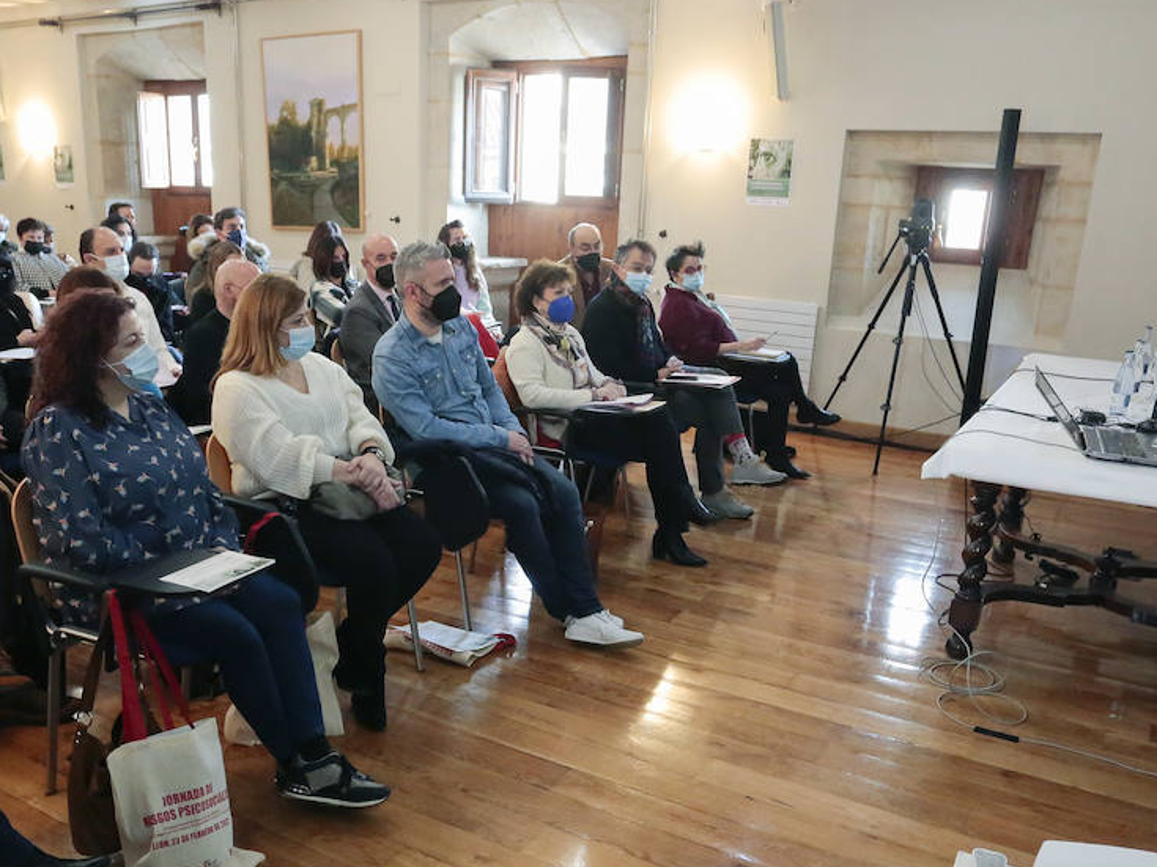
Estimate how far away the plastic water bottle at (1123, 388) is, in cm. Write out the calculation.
Edge pixels: (1132, 348), (1114, 419)
Physical span ≈ 27.6 cm
Apparent span = √((1132 - 1114)² + (419 - 348)²) = 73 px
Focal length ≈ 1050 px
Depth = focal length × physical span / apparent span = 1050 × 27.6 / 73 = 397.0 cm
